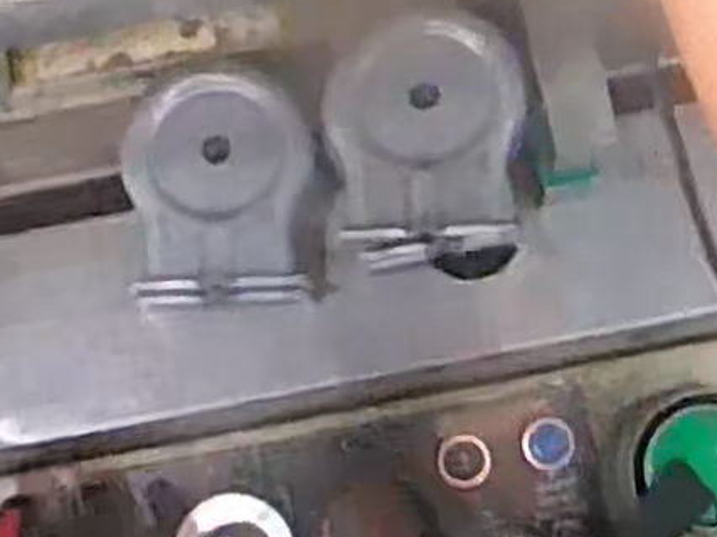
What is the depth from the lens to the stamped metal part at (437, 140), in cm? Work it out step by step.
Edge pixels: (423, 12), (423, 261)
Physical size across the view ~ 12.3 cm
Size in pixels = 261 - 12 = 249 px
Focal length ~ 1230 px
Depth = focal length * physical size / size in pixels = 1230 * 12.3 / 249 = 60.8 cm
